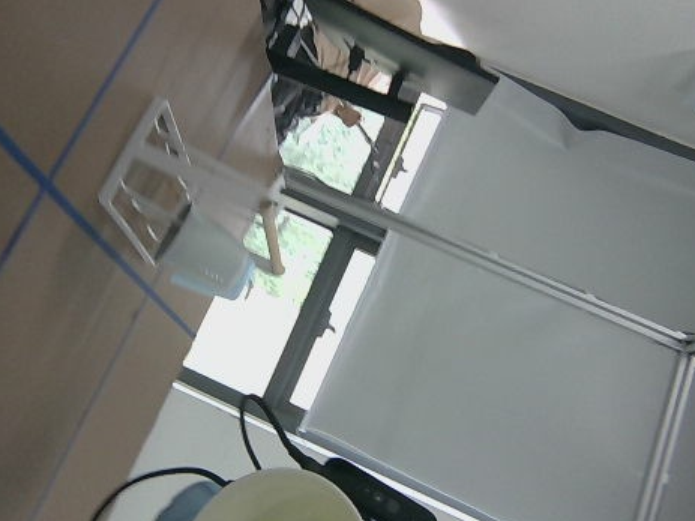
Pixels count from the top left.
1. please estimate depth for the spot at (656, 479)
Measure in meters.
Measured from the camera, the spot at (656, 479) is 1.347 meters away.
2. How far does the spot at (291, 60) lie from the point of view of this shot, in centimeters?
Along the camera's viewing axis, the spot at (291, 60) is 125.8 centimeters out.
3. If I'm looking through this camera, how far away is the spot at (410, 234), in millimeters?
Looking through the camera, the spot at (410, 234) is about 1464 millimeters away.
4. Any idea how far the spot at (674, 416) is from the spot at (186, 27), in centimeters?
The spot at (674, 416) and the spot at (186, 27) sit about 116.4 centimeters from each other.
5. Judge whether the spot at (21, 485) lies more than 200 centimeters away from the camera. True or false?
false
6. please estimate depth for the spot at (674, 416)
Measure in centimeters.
The spot at (674, 416) is at a depth of 138.0 centimeters.
